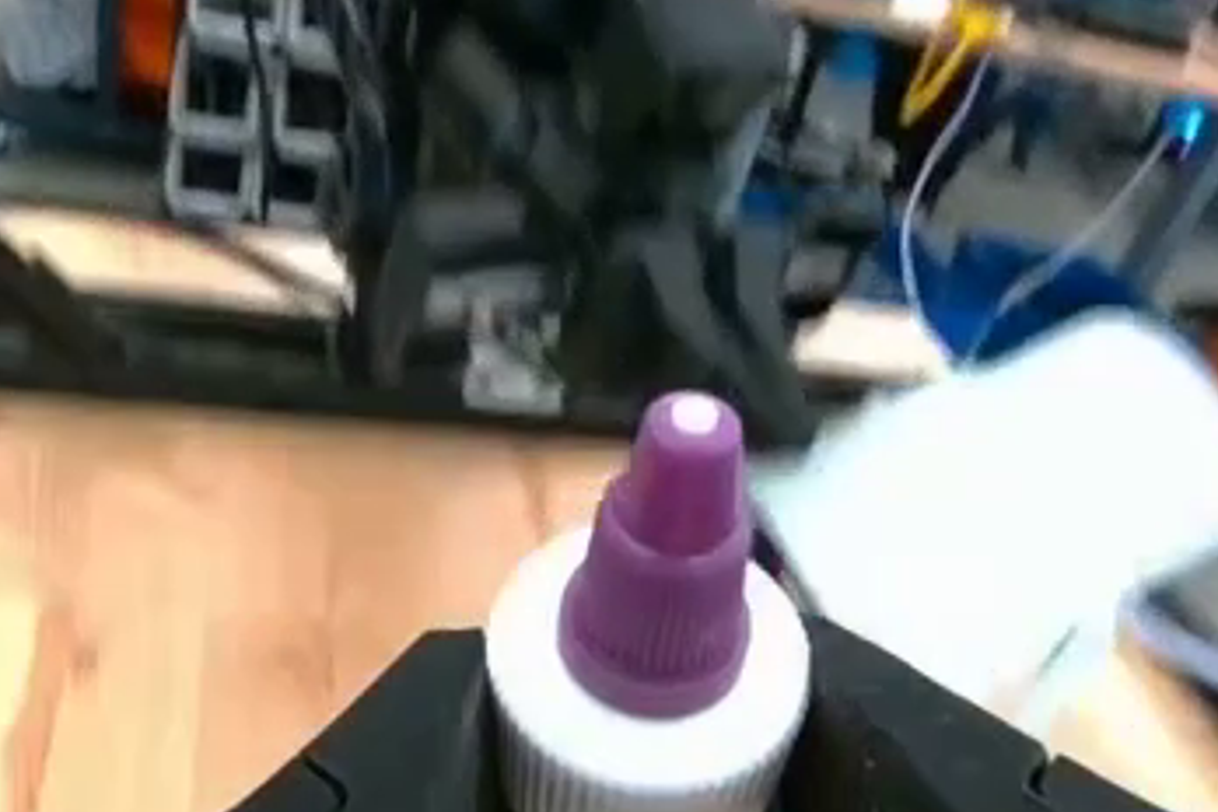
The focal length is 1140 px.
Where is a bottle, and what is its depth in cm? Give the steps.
Location: (645, 635)
Opposite edges: (497, 736), (787, 748)
Apparent span = √((787 − 497)² + (748 − 736)²) = 290 px
Real span ≈ 2.2 cm
Distance = focal length × real span / apparent span = 1140 × 2.2 / 290 = 8.6 cm
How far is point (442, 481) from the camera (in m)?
0.52
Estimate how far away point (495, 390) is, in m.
0.55
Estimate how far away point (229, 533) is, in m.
0.46
